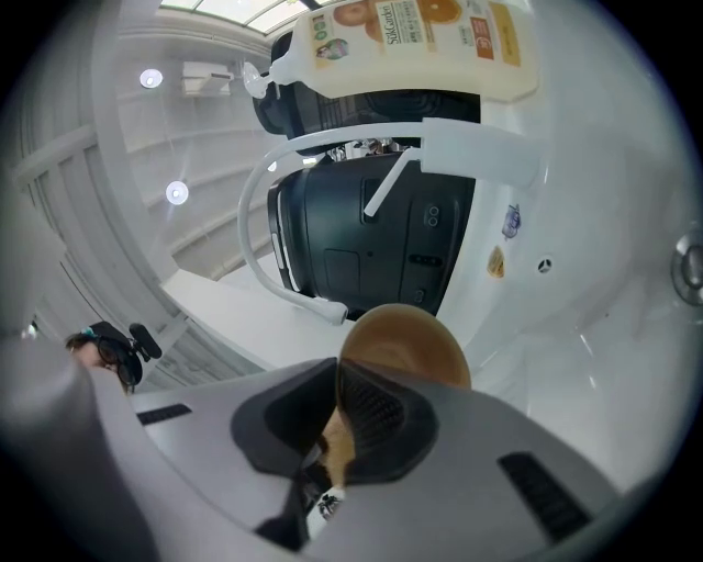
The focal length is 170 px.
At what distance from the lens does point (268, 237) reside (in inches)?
189.93

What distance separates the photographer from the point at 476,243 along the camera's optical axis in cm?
20.6

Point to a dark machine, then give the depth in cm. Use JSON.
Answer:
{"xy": [369, 237], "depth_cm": 45.2}

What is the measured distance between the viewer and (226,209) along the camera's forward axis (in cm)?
399.6

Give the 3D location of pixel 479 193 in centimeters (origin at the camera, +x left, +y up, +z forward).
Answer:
(-18.4, 11.8, 17.4)

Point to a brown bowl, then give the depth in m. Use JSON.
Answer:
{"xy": [409, 341], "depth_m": 0.138}

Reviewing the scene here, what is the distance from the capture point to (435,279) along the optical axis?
1.405ft

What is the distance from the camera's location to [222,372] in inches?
74.10

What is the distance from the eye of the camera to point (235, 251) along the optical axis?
4.461 m

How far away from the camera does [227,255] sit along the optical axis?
4244 mm

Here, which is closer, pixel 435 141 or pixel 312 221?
pixel 435 141

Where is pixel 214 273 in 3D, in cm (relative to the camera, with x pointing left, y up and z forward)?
(361.0, 18.1, 396.0)

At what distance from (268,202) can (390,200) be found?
1.213 feet

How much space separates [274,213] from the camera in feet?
1.576

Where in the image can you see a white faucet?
(478, 147)

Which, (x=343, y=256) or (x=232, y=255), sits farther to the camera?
(x=232, y=255)

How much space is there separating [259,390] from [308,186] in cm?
54.1

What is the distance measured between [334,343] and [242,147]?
6211 mm

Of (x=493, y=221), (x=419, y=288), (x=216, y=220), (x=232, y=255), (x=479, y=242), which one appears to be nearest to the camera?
(x=493, y=221)

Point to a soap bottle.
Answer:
[423, 45]

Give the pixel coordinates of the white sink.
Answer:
(614,296)

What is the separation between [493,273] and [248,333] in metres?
0.704
